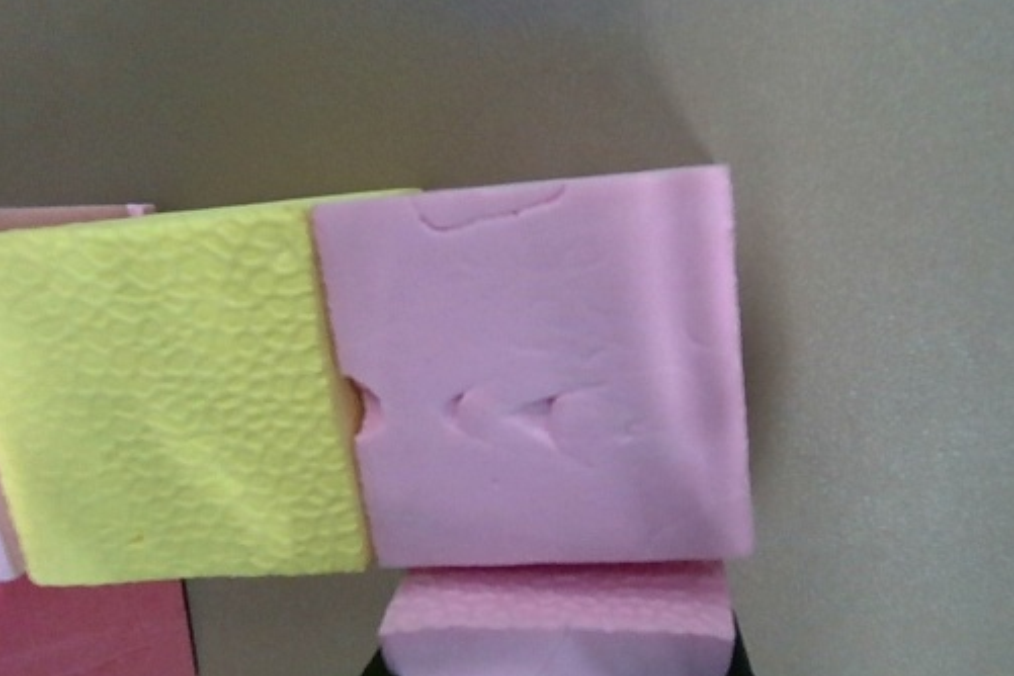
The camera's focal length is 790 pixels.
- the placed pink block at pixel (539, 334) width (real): 0.059 meters
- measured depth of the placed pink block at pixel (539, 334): 0.116 meters
